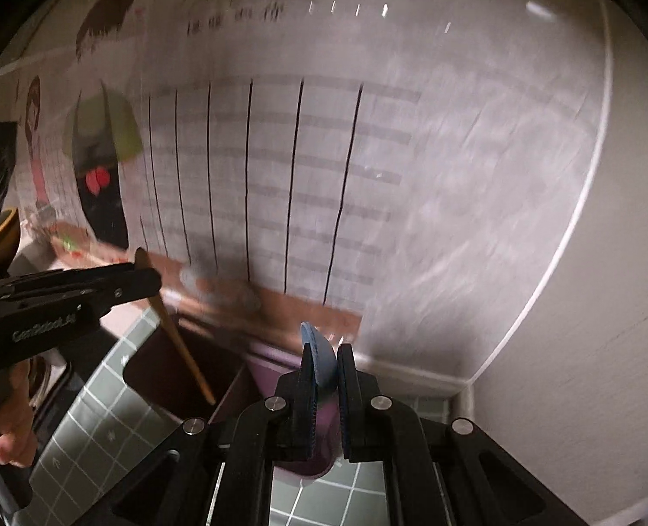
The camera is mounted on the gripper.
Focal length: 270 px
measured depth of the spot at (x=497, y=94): 121 millimeters
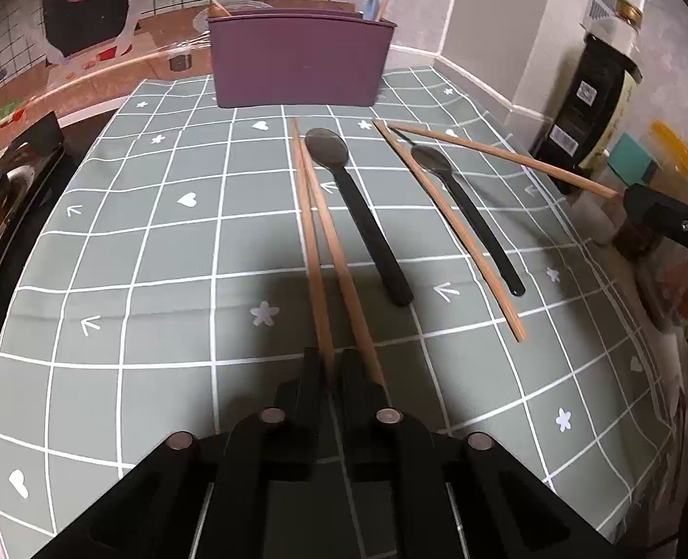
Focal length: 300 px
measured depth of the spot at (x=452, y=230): 194 millimeters
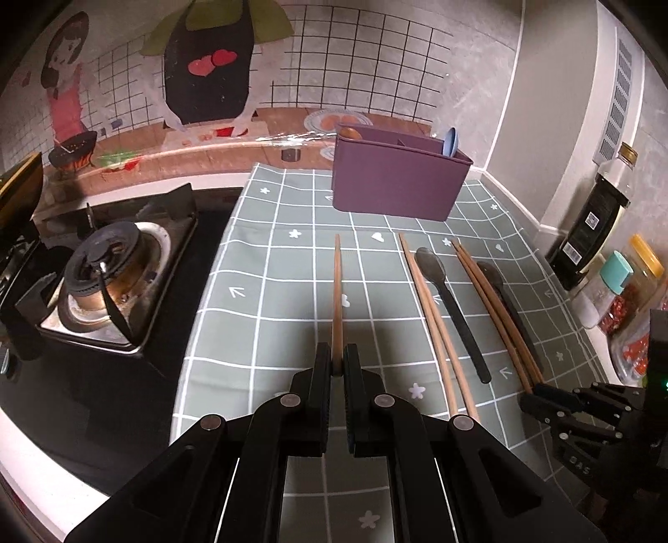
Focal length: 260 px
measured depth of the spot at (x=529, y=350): 210 millimeters
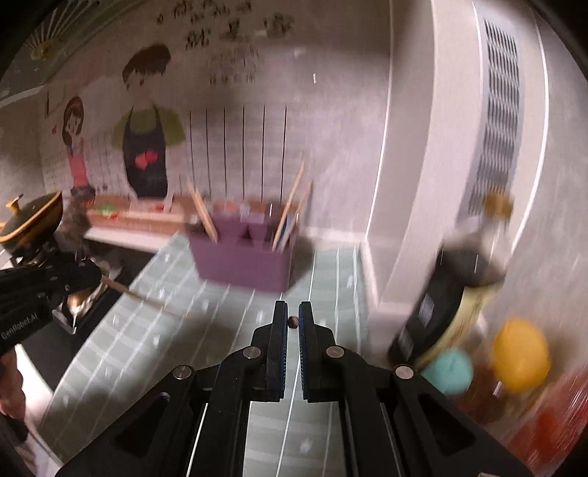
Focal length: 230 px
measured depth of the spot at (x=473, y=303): 169 millimeters
